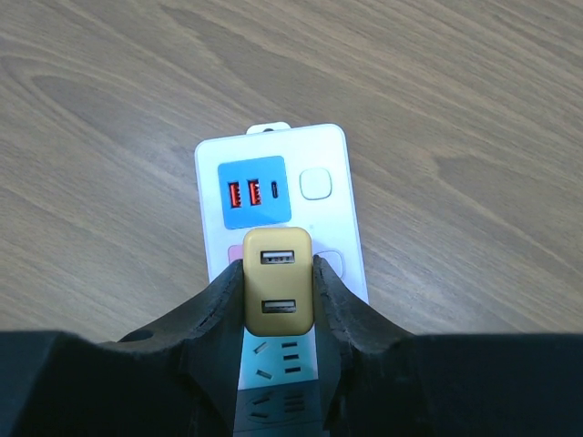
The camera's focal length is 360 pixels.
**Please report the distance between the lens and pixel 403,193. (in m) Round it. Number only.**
0.21

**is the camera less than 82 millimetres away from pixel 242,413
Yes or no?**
No.

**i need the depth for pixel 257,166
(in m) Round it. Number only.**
0.18

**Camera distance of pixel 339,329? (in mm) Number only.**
78

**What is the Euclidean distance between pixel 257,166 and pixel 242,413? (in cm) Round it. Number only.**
12

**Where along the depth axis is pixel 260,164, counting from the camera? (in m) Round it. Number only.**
0.18

